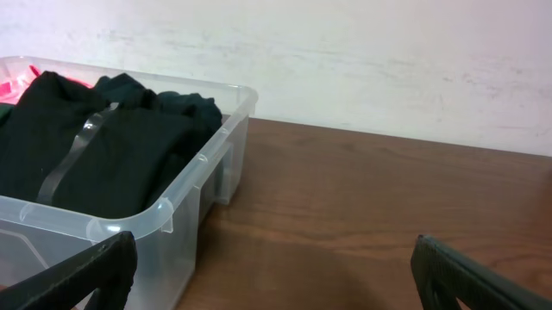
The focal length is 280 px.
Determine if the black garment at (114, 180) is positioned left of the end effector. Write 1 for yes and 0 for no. 1
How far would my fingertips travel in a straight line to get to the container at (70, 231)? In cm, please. 12.0
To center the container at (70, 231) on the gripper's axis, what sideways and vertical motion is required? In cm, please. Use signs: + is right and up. [-10.8, -2.7]
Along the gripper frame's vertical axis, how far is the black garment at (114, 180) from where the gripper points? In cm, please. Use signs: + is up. -3.5
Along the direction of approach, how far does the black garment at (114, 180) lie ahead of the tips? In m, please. 0.111
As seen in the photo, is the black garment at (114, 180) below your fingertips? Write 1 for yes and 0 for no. 0
